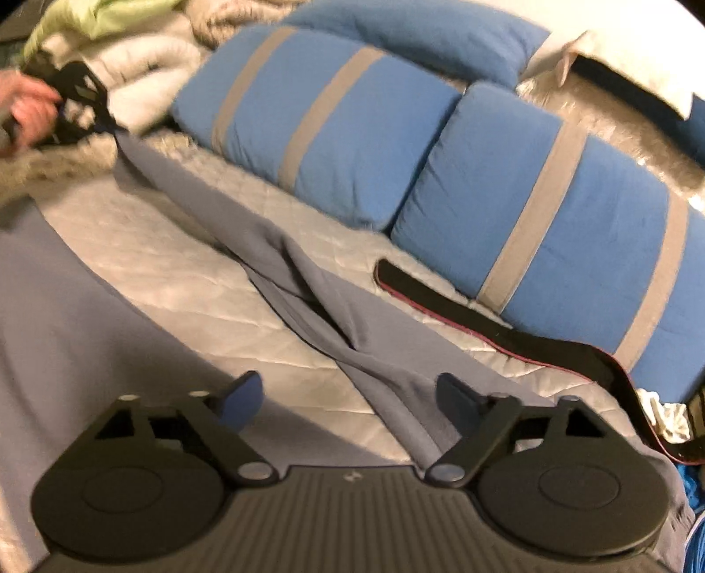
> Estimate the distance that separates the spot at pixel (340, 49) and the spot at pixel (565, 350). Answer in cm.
Close to 61.3 cm.
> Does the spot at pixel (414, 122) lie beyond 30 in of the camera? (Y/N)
N
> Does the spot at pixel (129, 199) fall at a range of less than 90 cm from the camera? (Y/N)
Y
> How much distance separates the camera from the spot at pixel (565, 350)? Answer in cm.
Roughly 34.3 cm from the viewpoint.
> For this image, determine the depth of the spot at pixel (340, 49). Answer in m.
That's 0.479 m.
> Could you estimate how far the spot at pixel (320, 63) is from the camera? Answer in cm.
Its depth is about 48.5 cm.
